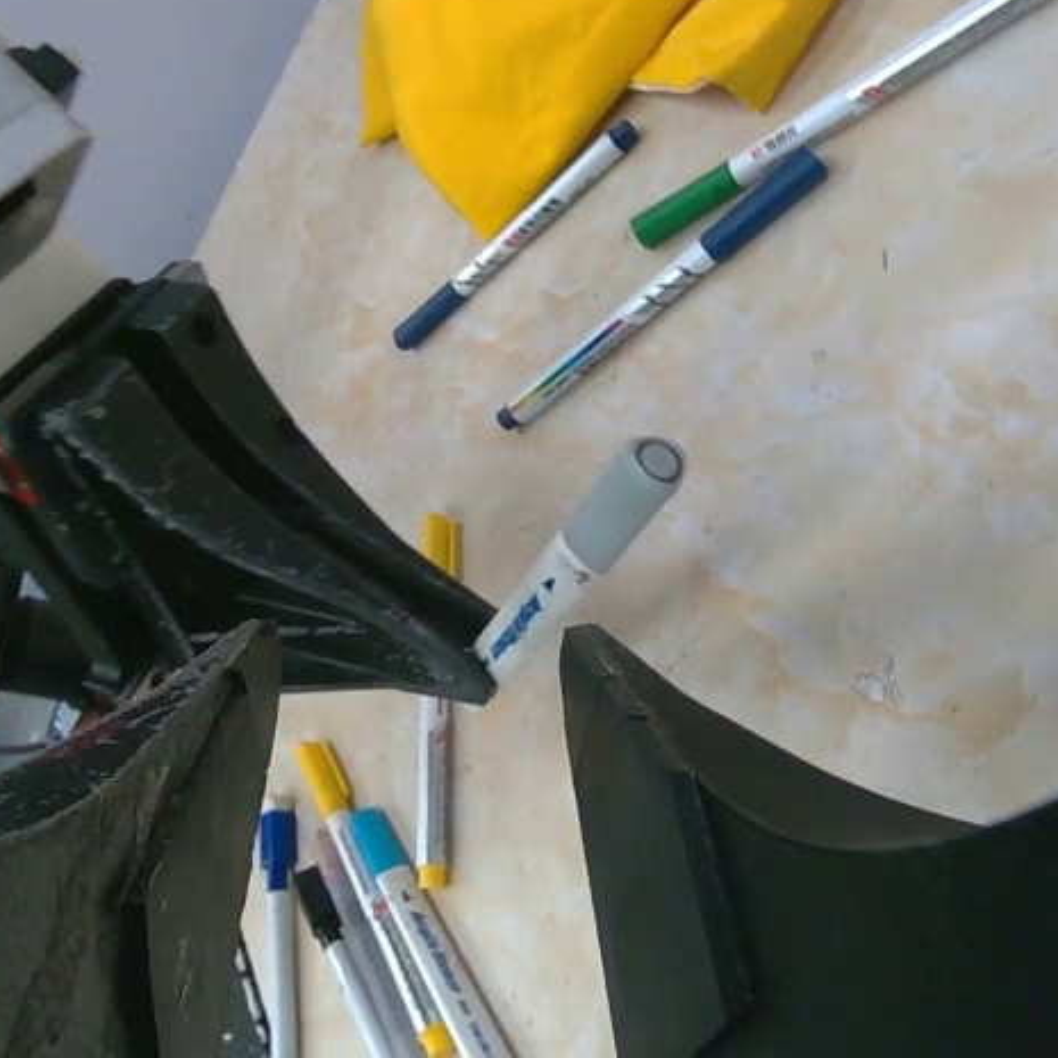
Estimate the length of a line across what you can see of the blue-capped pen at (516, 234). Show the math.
Real span ≈ 14.1 cm
Edges: (398, 346), (634, 125)
Span in the image = √((634 − 398)² + (346 − 125)²) = 323 px
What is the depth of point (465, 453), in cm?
37.2
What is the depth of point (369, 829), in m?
0.337
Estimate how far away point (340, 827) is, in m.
0.349
